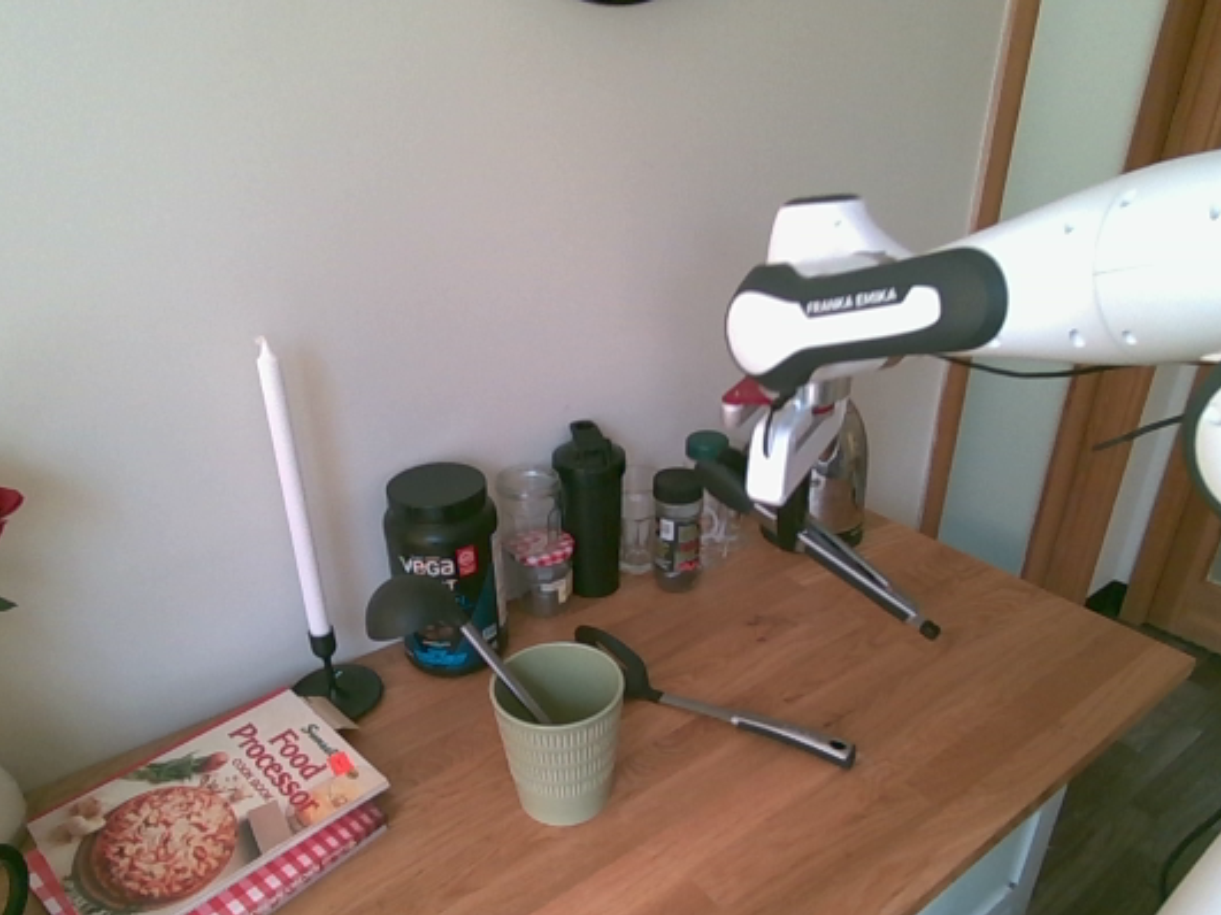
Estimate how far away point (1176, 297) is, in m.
0.461
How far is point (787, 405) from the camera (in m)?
0.814
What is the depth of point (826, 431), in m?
0.900
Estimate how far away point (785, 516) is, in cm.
93.4
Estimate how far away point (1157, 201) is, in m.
0.464
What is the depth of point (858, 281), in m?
0.603
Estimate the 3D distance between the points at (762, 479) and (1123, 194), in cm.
38.0
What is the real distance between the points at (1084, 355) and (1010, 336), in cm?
4.3
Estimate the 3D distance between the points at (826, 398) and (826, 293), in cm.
22.7
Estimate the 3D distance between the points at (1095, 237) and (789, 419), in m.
0.325
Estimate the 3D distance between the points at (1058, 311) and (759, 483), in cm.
33.7
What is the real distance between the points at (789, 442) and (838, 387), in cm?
7.1
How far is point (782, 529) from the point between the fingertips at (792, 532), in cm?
1.3
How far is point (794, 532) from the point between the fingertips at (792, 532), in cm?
1.3
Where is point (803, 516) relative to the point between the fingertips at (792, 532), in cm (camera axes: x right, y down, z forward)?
0.8, -1.6, -1.6
